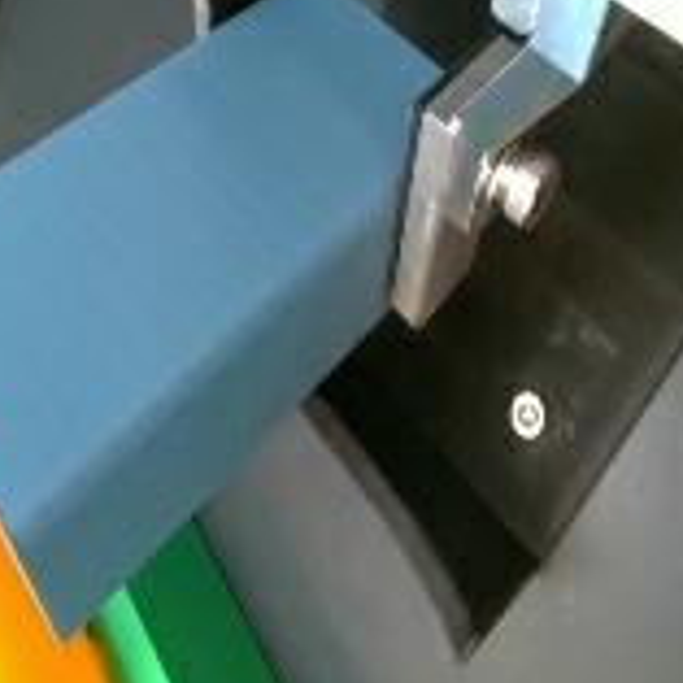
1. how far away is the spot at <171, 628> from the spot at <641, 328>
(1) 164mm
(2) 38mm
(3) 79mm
(1)
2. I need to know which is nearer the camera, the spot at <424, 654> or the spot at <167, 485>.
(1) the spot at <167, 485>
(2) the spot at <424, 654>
(1)
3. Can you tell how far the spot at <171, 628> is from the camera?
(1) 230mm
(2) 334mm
(1)
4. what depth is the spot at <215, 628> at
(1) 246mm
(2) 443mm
(1)
